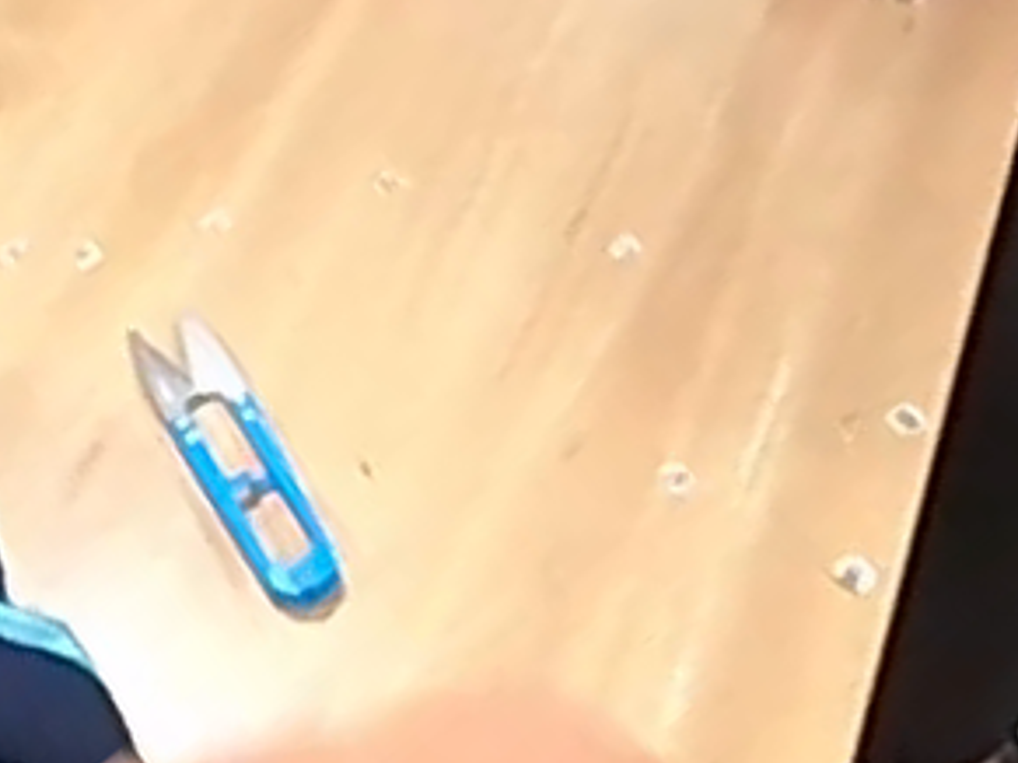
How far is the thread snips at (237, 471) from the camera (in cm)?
62.0
